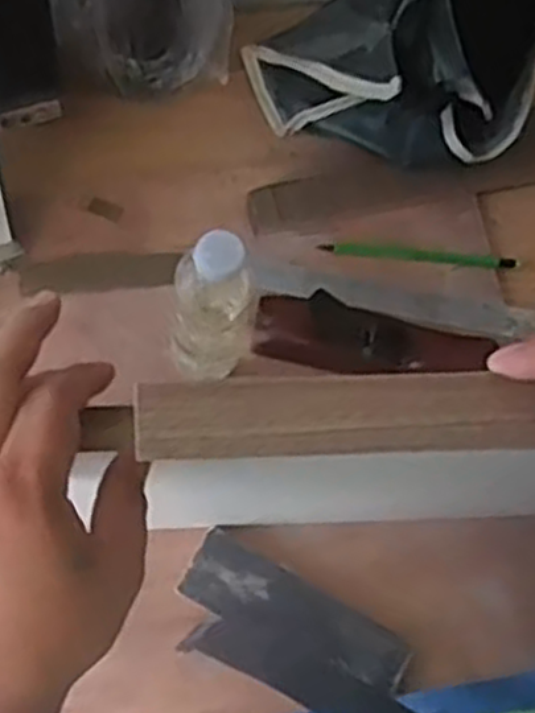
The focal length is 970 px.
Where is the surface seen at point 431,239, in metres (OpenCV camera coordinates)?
(0.137, -0.097, 0.844)

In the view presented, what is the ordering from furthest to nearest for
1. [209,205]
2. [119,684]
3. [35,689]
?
1. [209,205]
2. [119,684]
3. [35,689]

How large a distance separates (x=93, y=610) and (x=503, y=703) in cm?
50.4

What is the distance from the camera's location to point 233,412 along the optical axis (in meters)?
0.35

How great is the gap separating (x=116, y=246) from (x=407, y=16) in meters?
0.28

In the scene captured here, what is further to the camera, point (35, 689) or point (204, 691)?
point (204, 691)

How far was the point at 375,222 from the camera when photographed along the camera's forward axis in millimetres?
842

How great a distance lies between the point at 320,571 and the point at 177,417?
17.17 inches

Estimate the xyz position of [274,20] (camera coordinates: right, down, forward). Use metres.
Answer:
(0.004, -0.313, 0.934)

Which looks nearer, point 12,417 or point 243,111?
point 12,417

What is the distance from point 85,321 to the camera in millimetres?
769

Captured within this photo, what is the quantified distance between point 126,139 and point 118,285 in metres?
0.14

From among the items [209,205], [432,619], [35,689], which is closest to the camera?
[35,689]

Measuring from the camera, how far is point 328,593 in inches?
28.62

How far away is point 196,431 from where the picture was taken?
1.132 ft

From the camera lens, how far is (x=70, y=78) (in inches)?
32.94

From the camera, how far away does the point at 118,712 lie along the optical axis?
67.3 cm

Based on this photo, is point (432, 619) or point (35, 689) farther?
point (432, 619)

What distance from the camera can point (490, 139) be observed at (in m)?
0.83

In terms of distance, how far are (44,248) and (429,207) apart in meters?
0.33

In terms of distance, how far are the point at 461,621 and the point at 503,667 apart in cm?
4.8

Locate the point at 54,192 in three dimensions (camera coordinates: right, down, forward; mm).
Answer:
(-181, -138, 816)

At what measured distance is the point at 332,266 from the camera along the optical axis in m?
0.83
